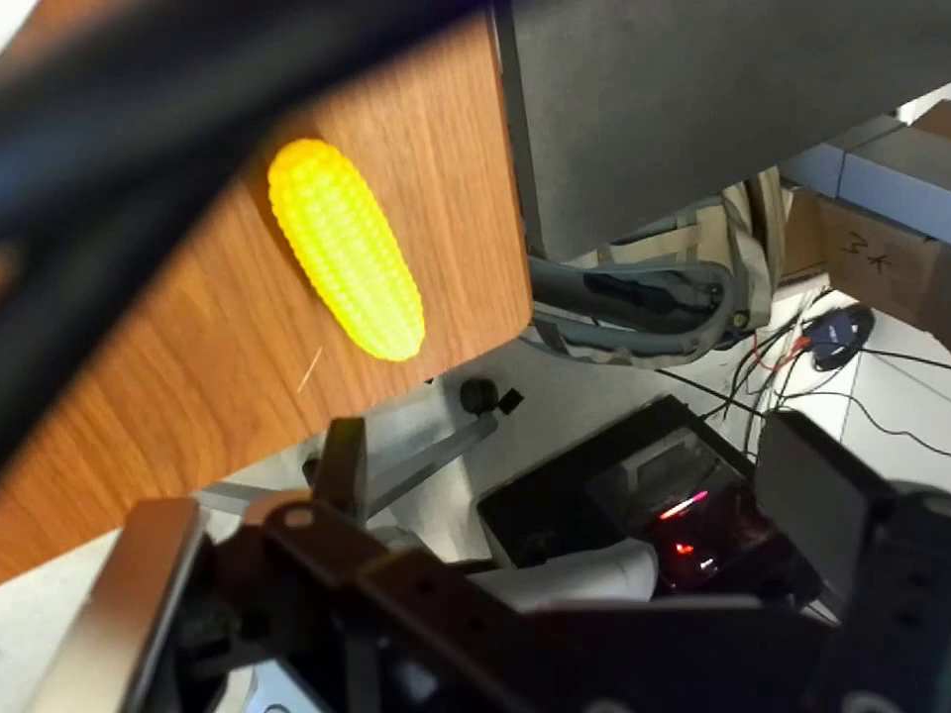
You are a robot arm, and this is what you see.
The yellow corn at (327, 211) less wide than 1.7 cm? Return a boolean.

False

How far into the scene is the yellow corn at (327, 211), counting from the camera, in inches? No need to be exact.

About 9 in from the camera.

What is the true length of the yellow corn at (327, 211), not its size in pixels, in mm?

Best guess, 89 mm.

